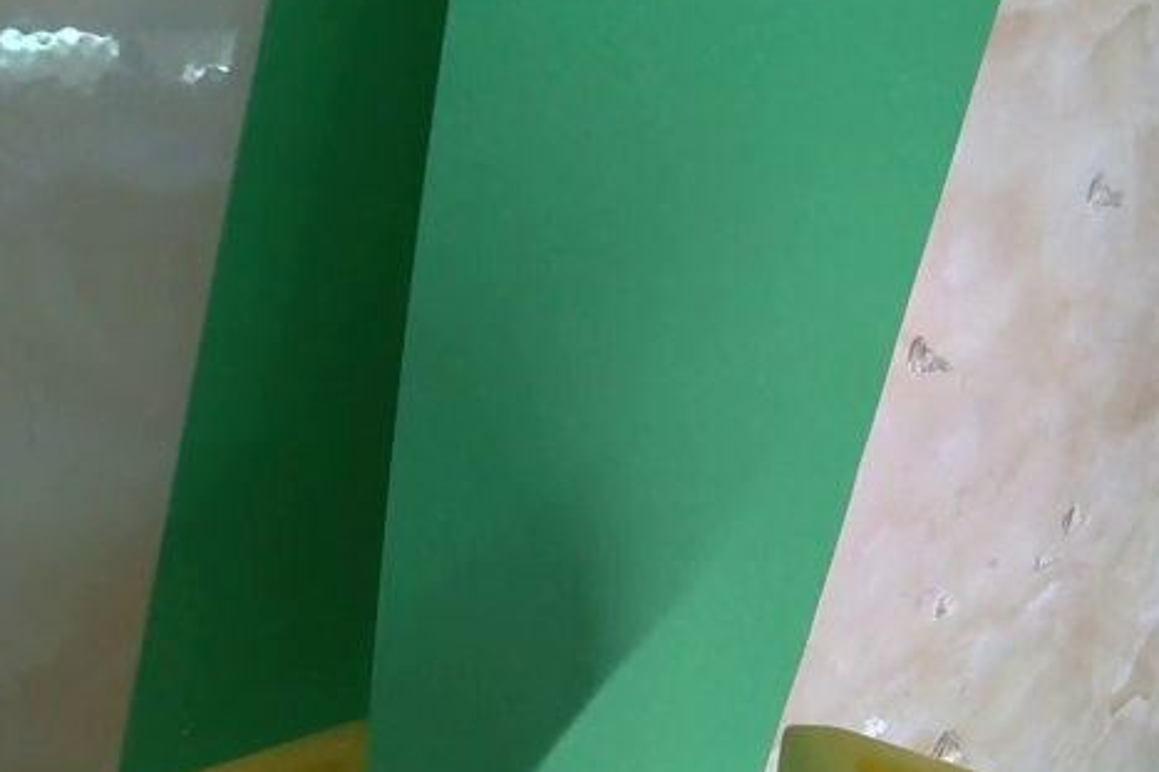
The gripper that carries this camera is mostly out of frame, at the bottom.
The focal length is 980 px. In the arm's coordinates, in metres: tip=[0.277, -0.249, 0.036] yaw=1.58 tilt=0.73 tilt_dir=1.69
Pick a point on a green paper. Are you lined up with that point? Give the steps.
Green paper: at (259, 624)
Spot straight below the gripper: (473, 660)
Error right in the picture ≈ -0.023 m
Error up in the picture ≈ 0.015 m
Picture right, in the arm's axes = (cos(yaw), sin(yaw)) = (cos(1.58), sin(1.58)) = (-0.009, 1.000)
Picture up, in the arm's axes = (-sin(yaw), cos(yaw)) = (-1.000, -0.009)
Move = error right × picture right + error up × picture up = -0.023 × (-0.009, 1.000) + 0.015 × (-1.000, -0.009) = (-0.015, -0.023) m
Target = tip + move = (0.277, -0.249) + (-0.015, -0.023) = (0.262, -0.272) m
Distance to move = √((-0.015)² + (-0.023)²) = 0.027 m
Lined up (within 0.02 m)? 0.027 ≥ 0.02, so no
